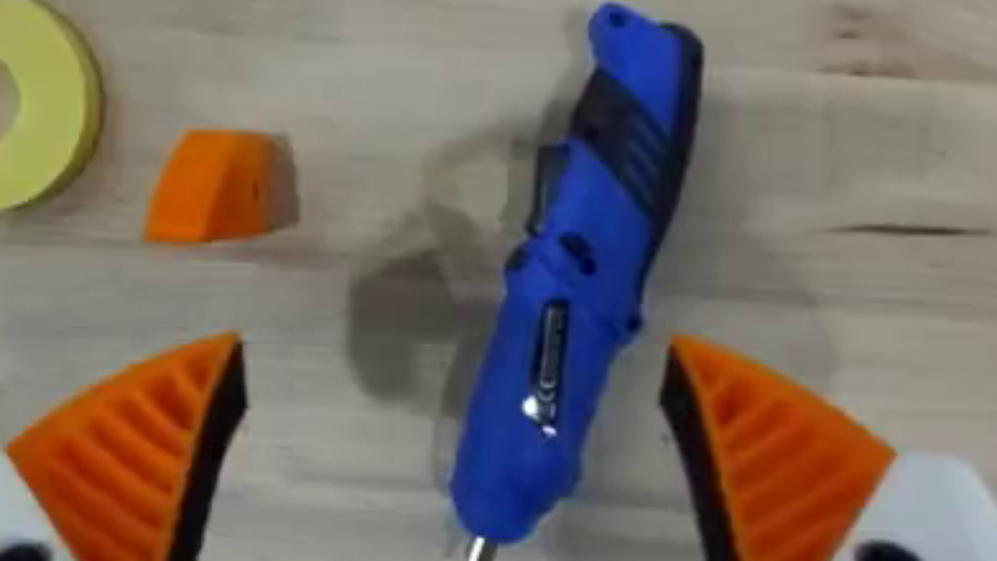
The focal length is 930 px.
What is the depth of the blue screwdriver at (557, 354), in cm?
34.4
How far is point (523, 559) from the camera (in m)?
0.40
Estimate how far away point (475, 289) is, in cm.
38.3
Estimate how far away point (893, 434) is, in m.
0.38
